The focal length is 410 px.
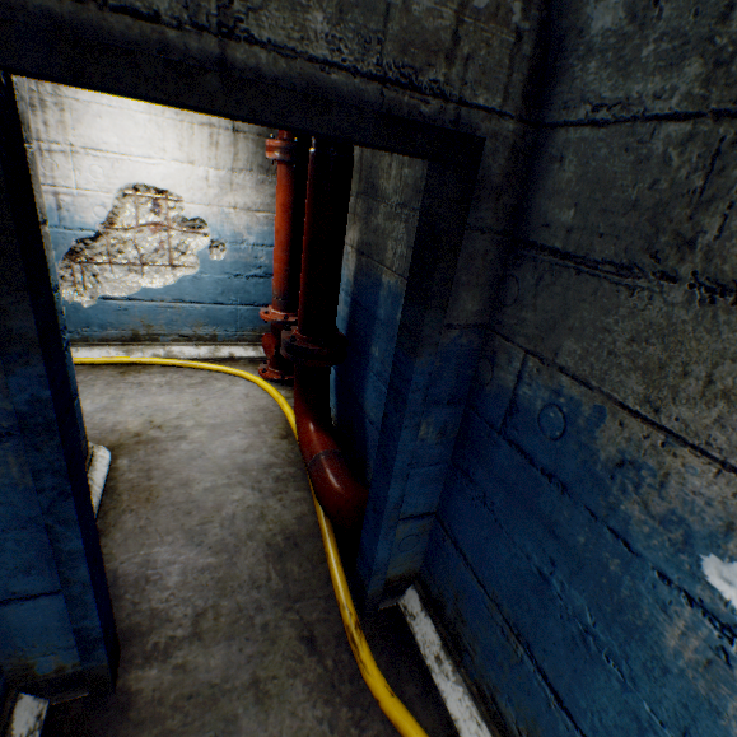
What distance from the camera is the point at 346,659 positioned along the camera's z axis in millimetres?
1894

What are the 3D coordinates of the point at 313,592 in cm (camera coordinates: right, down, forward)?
(-29, 122, 219)

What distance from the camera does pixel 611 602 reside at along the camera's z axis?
1104mm

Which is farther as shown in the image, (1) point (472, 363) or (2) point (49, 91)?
(2) point (49, 91)

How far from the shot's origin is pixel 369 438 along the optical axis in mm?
2713

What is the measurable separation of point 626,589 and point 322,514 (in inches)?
73.9

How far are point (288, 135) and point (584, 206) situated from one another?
2.98 m

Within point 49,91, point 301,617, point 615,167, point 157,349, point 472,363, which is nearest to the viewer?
point 615,167

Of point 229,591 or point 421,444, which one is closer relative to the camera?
point 421,444

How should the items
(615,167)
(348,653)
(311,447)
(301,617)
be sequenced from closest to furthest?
(615,167) < (348,653) < (301,617) < (311,447)

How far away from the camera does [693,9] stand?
855mm

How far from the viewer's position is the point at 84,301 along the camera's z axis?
401 cm

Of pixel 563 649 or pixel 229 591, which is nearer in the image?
pixel 563 649

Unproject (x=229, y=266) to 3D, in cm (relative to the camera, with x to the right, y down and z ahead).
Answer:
(-144, -106, 434)

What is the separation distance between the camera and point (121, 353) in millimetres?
4266

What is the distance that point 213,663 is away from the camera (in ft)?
5.95

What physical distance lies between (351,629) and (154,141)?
4.10 m

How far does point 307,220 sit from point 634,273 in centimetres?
203

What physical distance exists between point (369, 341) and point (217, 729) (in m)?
2.02

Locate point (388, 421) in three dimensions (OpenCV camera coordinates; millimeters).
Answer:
(89, 227, 1715)

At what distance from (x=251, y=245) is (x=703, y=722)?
4.48 meters

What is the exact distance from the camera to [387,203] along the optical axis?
2.36 metres

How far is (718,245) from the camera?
2.82 feet
